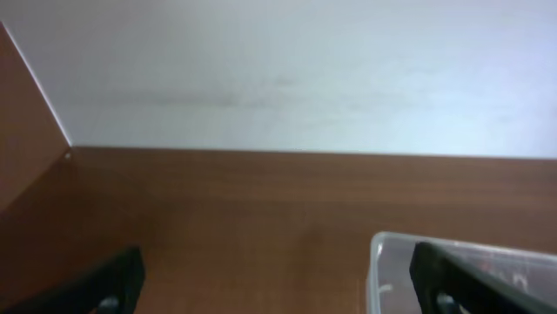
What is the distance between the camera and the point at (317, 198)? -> roughly 21.4 inches
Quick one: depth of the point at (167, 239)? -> roughly 18.6 inches
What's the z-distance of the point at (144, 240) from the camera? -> roughly 18.6 inches
